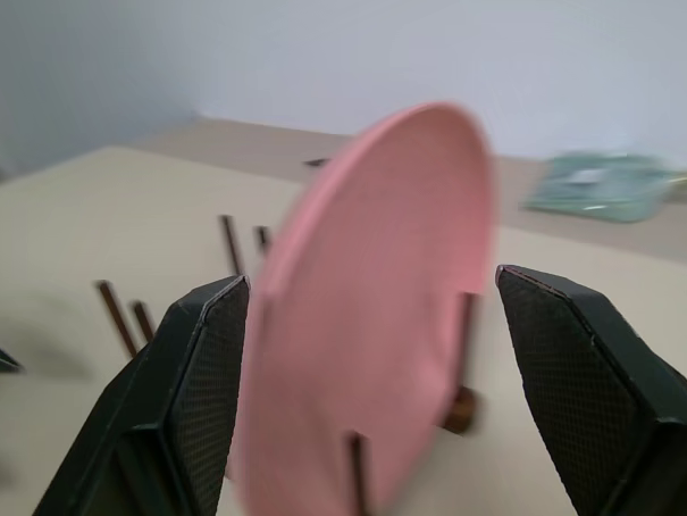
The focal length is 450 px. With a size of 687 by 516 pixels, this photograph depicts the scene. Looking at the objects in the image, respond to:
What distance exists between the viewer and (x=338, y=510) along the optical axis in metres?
0.171

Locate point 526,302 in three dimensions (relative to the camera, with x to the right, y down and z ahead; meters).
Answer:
(0.036, 0.009, 0.090)

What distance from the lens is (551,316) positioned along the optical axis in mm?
80

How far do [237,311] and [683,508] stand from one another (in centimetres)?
7.6

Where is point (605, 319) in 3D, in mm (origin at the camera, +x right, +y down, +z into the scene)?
(41, 10, 71)

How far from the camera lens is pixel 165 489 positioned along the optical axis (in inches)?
2.39

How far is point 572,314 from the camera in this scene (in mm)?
74

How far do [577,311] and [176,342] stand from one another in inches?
2.51

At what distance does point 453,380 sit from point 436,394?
0.055 feet

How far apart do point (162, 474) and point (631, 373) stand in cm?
6.6

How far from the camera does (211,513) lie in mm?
70

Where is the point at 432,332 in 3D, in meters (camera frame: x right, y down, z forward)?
(0.048, 0.041, 0.246)

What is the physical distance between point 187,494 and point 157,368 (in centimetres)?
1.9

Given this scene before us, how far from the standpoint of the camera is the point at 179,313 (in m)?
0.073

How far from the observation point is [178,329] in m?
0.070

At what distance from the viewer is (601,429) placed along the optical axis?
0.218 feet

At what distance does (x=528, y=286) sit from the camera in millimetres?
89

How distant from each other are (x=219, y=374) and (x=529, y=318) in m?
0.060
